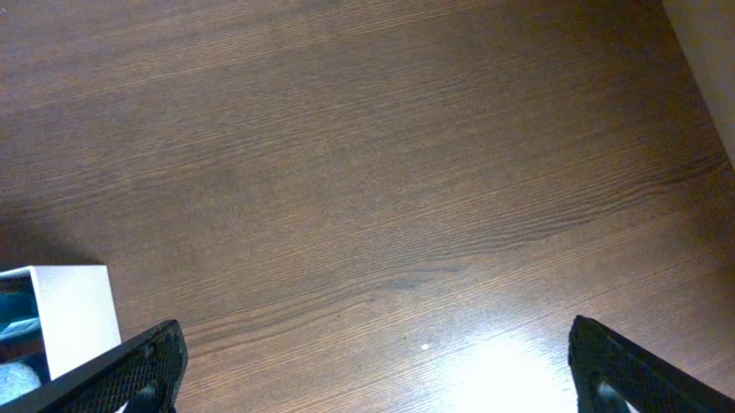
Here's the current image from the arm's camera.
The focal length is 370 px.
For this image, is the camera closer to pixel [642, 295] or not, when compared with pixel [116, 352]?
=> No.
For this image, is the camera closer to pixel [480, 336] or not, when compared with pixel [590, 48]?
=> Yes.
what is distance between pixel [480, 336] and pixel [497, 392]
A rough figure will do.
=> 6 cm.
